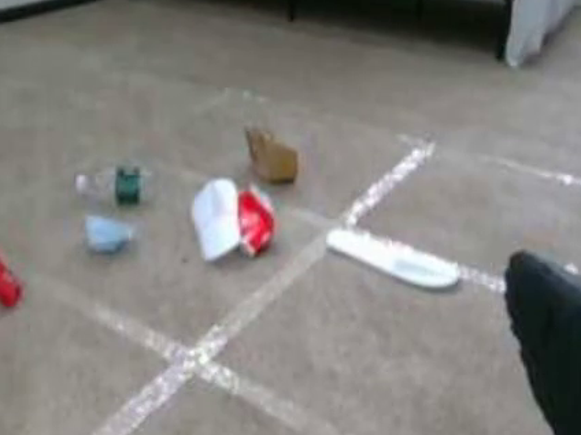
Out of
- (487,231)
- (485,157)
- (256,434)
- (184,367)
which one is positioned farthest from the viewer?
(485,157)

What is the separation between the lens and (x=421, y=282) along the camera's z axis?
1.372m

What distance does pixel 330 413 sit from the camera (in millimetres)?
1028

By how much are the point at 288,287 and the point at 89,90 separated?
4.060ft

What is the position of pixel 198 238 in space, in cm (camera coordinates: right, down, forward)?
(-20.5, 3.5, 144.7)

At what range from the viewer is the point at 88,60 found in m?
2.573

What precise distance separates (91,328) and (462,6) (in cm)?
290.7

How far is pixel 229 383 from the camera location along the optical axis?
1.057 metres

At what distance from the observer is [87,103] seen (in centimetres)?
216.7

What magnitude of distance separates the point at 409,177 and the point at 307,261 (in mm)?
518

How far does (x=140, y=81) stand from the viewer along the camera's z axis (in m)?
2.375

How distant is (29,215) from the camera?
147.8cm

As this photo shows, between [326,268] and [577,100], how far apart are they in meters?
1.485

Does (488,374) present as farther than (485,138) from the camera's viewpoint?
No

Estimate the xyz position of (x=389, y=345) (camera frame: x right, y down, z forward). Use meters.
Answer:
(0.168, 0.168, 1.186)

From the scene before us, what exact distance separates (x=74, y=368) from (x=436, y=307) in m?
0.680

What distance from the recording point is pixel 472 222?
1629 millimetres

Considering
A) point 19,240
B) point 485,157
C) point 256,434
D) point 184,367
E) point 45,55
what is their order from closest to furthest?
point 256,434 < point 184,367 < point 19,240 < point 485,157 < point 45,55

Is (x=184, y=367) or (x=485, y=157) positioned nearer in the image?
(x=184, y=367)

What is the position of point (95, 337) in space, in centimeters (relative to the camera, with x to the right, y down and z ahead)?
(-34.2, 15.7, 112.2)

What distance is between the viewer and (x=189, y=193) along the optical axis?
5.392 ft

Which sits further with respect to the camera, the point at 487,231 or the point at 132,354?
the point at 487,231

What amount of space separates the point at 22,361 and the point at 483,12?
3.027m
